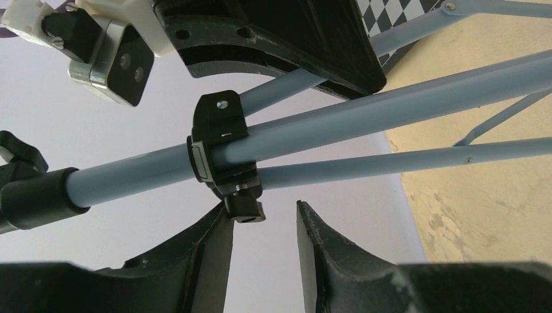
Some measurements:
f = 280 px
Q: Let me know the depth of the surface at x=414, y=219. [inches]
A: 22.9 inches
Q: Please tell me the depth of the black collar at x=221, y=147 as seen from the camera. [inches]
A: 4.9 inches
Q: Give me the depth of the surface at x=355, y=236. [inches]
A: 24.1 inches
